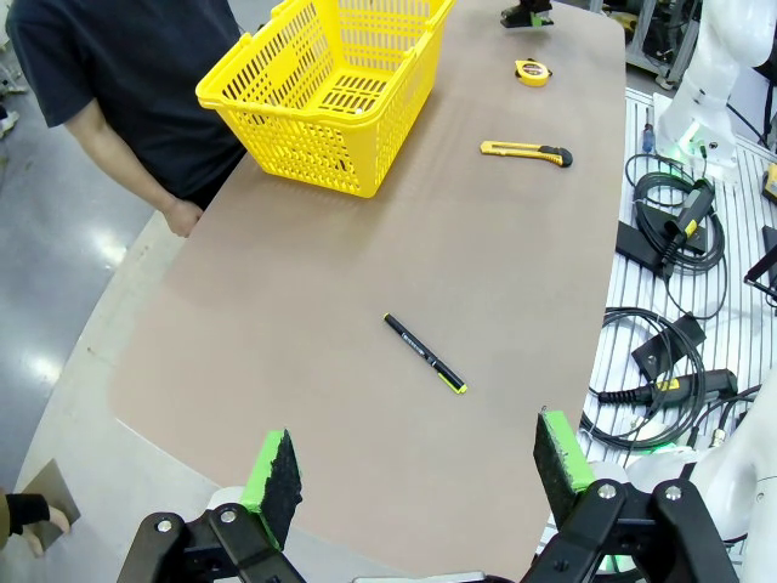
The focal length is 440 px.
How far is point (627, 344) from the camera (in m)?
0.645
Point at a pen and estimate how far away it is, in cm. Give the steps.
Location: (459, 388)
Edges: (386, 314), (463, 391)
Span in pixels = sqrt((463 - 386)**2 + (391 - 314)**2) = 109 px
Physical span ~ 13.2 cm
Depth = focal length * physical span / span in pixels = 440 * 13.2 / 109 = 53.3 cm
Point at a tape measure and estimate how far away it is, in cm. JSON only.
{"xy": [532, 73], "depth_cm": 70.5}
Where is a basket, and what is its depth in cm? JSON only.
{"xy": [322, 94], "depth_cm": 72.3}
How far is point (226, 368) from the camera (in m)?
0.529
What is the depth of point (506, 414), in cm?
47.9
